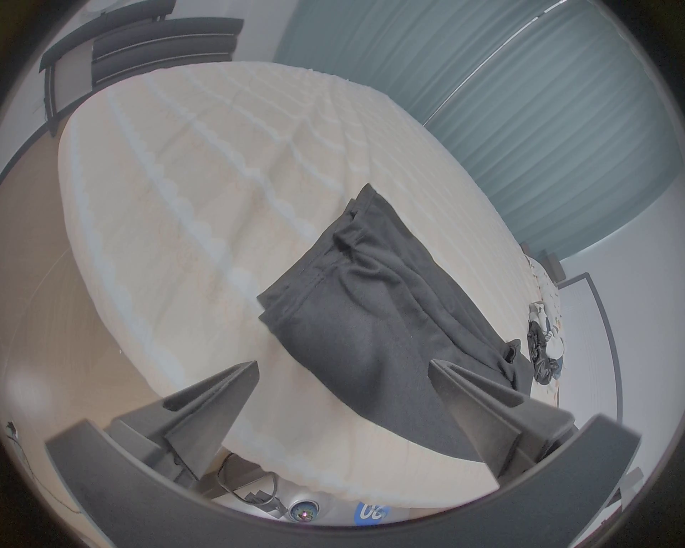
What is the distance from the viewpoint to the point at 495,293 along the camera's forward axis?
35.7cm

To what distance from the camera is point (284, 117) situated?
0.231 meters

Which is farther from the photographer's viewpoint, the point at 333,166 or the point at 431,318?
the point at 333,166

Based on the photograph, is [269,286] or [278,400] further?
[269,286]

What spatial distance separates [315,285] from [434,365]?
0.099 meters

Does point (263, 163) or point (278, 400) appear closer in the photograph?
point (278, 400)

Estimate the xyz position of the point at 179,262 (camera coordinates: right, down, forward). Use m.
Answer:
(-0.112, -0.008, 0.102)

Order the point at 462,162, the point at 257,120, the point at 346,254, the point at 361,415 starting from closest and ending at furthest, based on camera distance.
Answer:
the point at 361,415, the point at 346,254, the point at 257,120, the point at 462,162

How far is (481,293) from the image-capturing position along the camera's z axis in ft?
1.011

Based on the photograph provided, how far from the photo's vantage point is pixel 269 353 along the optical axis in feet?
0.368

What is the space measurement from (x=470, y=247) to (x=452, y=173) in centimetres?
43.4

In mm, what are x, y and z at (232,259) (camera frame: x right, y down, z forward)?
(-80, -11, 122)

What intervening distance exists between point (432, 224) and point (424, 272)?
0.135 metres

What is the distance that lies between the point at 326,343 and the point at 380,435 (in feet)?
0.314

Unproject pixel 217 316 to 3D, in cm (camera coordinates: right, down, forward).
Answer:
(-7.9, 2.7, 10.3)

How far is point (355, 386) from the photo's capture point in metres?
0.129

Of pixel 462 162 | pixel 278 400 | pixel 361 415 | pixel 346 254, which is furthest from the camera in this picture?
pixel 462 162

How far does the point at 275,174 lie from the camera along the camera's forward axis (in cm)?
17.4

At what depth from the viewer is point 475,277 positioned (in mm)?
320

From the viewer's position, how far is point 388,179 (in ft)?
0.947

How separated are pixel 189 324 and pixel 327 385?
103 millimetres

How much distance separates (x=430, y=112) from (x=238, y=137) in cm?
154.2

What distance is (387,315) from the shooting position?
0.160 m
